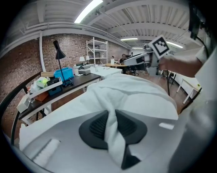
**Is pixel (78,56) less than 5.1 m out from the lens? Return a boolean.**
True

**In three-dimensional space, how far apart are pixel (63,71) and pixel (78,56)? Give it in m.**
2.14

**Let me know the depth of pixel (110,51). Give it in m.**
3.66

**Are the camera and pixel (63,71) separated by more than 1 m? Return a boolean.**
False

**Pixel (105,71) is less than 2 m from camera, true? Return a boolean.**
True

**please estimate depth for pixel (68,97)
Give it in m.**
1.40

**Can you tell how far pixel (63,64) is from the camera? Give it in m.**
1.73

